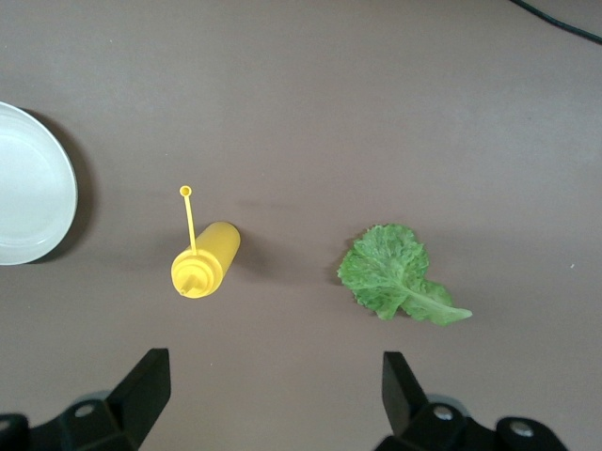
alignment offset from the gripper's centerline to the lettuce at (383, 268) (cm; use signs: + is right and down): [11.5, 2.7]
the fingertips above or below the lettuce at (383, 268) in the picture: below
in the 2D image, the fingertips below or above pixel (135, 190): below
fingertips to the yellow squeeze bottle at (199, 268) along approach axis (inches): 6.3
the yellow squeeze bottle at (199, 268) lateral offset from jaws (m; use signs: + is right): -0.079
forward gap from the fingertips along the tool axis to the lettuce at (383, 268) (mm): 295
